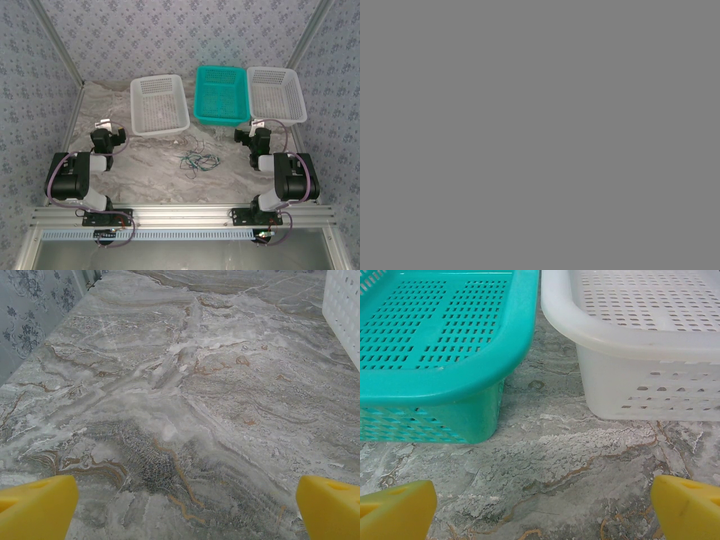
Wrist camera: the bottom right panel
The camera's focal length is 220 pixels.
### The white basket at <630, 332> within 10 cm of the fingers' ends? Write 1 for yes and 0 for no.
1

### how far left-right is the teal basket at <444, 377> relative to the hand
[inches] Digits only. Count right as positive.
-1.2

